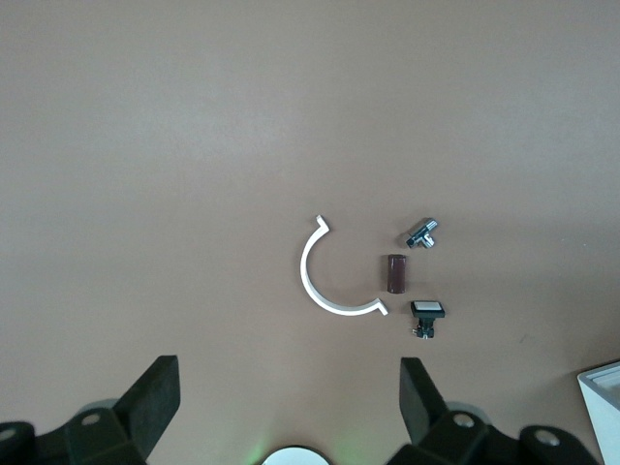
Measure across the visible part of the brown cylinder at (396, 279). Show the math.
True size ≈ 6.3 cm
Edges: (396, 293), (397, 255)
Size in the image = √((397 − 396)² + (293 − 255)²) = 38 px
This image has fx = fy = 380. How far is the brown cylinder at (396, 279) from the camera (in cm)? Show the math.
Depth = focal length × true size ÷ size in the image = 380 × 6.3 ÷ 38 = 63.0 cm
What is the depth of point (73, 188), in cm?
65.4
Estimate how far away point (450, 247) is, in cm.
62.5
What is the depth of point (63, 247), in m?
0.675
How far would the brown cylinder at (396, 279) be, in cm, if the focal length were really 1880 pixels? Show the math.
Depth = focal length × true size ÷ size in the image = 1880 × 6.3 ÷ 38 = 311.7 cm
